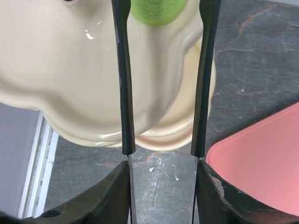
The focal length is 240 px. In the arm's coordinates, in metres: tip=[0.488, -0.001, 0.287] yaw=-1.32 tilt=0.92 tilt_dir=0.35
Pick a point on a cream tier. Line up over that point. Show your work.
Cream tier: pixel (37, 62)
Where the gripper would land: (184, 149)
Offset right in the picture ≈ -0.104 m
Offset up in the picture ≈ 0.078 m
Picture right, in the arm's axes = (cos(yaw), sin(yaw)) = (cos(-1.32), sin(-1.32)) = (0.248, -0.969)
Picture up, in the arm's axes = (-sin(yaw), cos(yaw)) = (0.969, 0.248)
Move = offset right * picture right + offset up * picture up = -0.104 * (0.248, -0.969) + 0.078 * (0.969, 0.248) = (0.050, 0.120) m
Target = tip + move = (0.488, -0.001) + (0.050, 0.120) = (0.538, 0.119) m
Distance to move = sqrt(0.050^2 + 0.120^2) = 0.130 m
Lined up before the move (within 0.02 m)? 0.130 >= 0.02, so no
